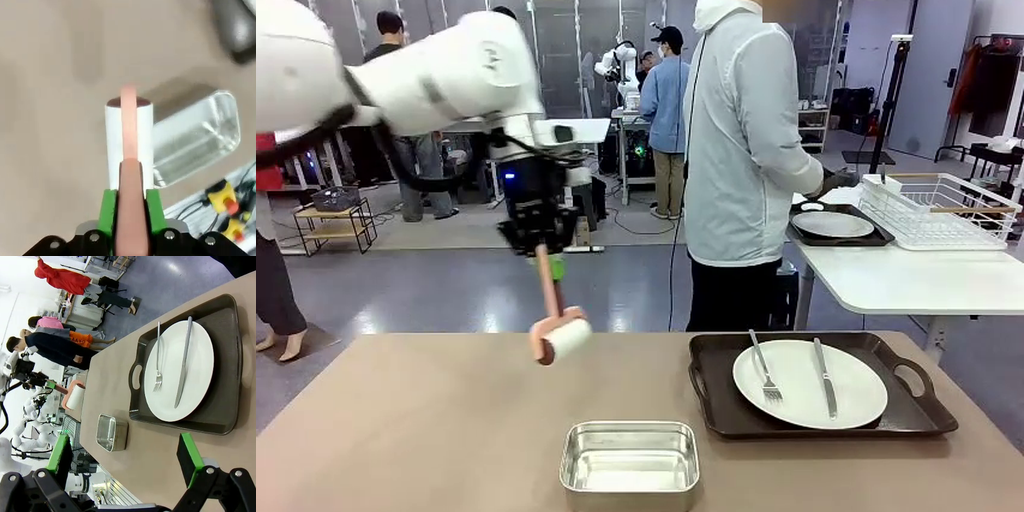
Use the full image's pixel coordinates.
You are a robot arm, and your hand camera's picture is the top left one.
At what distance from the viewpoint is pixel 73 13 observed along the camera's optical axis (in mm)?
321

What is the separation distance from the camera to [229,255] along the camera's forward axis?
95 millimetres

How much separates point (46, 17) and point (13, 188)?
0.292 meters

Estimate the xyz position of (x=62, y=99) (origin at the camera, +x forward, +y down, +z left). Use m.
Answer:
(0.372, -0.042, 0.097)

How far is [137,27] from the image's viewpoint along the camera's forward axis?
0.354 meters

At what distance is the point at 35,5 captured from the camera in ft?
0.988

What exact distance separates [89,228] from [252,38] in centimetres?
43.3

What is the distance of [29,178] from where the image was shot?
1.361 feet

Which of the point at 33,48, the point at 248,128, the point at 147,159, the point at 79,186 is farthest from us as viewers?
the point at 248,128

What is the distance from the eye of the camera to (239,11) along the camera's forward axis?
0.382 meters

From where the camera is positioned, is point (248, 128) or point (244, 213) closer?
point (248, 128)

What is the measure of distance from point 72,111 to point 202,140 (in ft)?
0.813

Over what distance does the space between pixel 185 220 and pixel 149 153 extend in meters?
0.676

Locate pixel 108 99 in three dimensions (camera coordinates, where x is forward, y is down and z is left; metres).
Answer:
(0.392, -0.045, 0.029)

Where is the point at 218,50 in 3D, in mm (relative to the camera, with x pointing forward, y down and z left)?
(405, -133, -155)

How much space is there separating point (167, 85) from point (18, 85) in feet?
0.756

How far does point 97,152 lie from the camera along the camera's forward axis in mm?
430

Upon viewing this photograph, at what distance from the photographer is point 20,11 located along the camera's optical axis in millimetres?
298

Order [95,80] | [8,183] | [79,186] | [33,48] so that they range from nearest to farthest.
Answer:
[33,48]
[95,80]
[8,183]
[79,186]

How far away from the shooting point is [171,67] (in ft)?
1.304

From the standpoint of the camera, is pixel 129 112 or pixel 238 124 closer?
pixel 129 112

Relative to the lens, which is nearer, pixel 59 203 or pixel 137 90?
pixel 137 90

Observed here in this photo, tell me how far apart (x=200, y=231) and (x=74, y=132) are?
0.697 m
